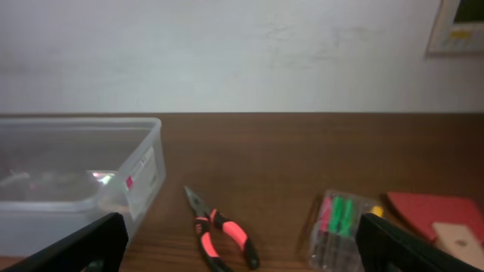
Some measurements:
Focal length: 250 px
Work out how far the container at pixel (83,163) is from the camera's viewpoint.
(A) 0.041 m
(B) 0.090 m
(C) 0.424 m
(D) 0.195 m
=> (C)
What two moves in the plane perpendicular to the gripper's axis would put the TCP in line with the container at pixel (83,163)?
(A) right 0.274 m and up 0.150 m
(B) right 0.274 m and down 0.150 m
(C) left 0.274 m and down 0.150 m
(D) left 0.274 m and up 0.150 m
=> (C)
